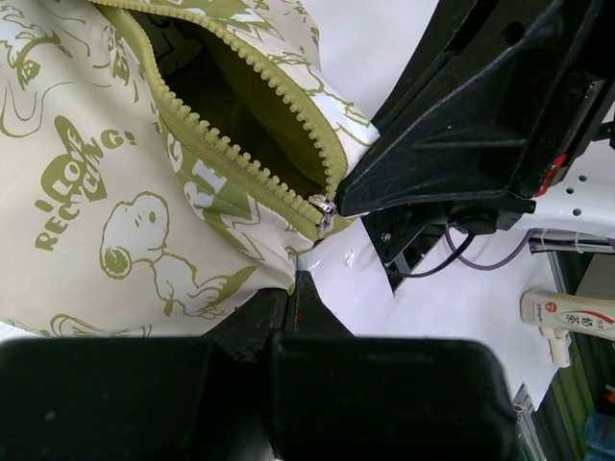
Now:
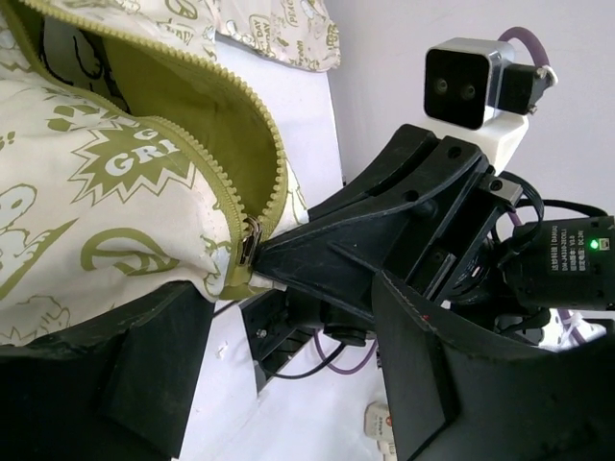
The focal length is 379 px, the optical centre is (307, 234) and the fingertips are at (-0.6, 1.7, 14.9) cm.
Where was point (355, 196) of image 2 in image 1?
[430, 65]
